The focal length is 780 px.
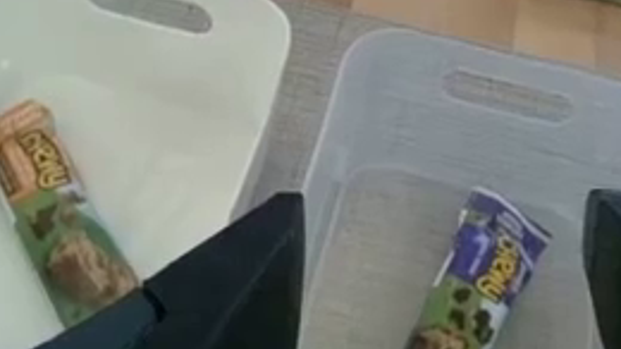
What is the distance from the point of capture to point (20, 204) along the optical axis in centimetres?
31.8

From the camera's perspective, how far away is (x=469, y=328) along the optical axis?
0.306m

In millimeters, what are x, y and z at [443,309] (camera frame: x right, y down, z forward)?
(53, 52, 310)

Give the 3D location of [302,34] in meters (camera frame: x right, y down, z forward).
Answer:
(-0.004, -0.076, 0.413)

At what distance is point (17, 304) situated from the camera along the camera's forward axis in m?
0.312

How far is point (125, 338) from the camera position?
0.069m

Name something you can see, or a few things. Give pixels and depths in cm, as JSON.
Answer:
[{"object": "purple-blue bar", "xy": [452, 335], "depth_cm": 30.3}, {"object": "green-brown granola bar", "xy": [60, 216], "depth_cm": 31.6}]

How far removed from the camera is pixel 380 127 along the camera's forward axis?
353 mm

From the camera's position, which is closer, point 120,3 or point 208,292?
point 208,292

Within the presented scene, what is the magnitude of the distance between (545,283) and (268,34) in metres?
0.163

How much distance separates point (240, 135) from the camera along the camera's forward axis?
0.369 metres

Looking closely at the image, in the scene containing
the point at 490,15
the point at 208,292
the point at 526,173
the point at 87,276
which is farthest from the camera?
the point at 490,15

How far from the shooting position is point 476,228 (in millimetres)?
337

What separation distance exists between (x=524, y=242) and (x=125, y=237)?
0.563 ft

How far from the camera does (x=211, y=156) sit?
36.2cm

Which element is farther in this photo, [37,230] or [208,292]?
[37,230]

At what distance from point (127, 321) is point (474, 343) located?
25.0cm

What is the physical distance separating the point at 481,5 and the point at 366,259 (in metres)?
0.181
